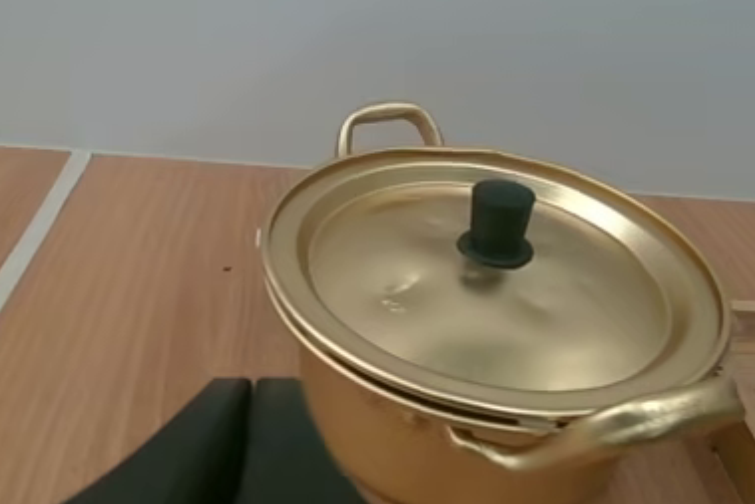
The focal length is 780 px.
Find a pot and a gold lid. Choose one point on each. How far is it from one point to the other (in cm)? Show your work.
Pot: at (508, 325), depth ≈ 25.6 cm
Gold lid: at (614, 315), depth ≈ 26.6 cm
Gap in the image plane ≈ 3.9 cm
Depth gap = 26.6 - 25.6 = 1.0 cm
Distance = sqrt(gap in the image plane^2 + depth gap^2) = sqrt(3.9^2 + 1.0^2) = 4.0 cm
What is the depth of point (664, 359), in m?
0.249
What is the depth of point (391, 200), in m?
0.334
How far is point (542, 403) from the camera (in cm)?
22.2
